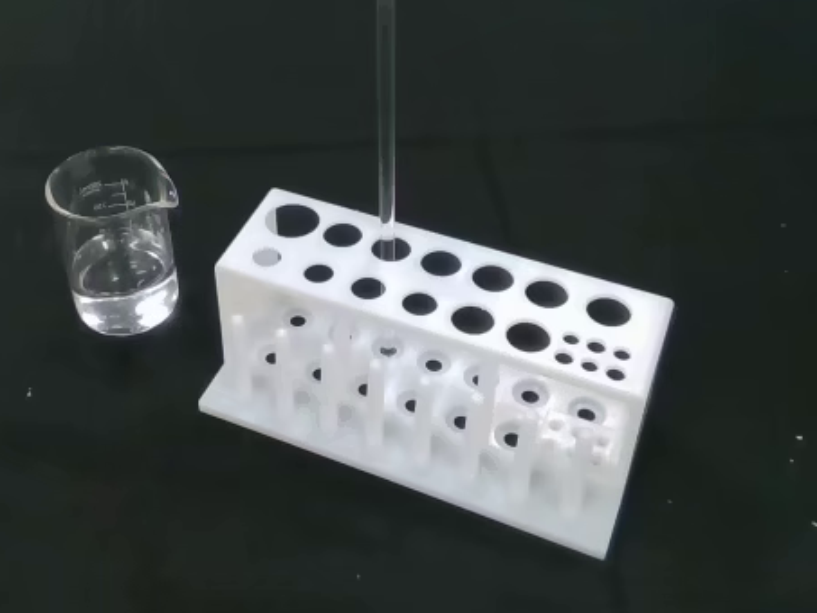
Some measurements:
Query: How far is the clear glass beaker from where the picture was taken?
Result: About 26.8 inches.
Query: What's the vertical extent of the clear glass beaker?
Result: About 3.9 inches.
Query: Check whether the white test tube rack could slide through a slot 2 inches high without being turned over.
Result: Nope.
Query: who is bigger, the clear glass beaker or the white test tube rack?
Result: The white test tube rack.
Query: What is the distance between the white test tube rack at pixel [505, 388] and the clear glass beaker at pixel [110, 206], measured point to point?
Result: About 10.7 inches.
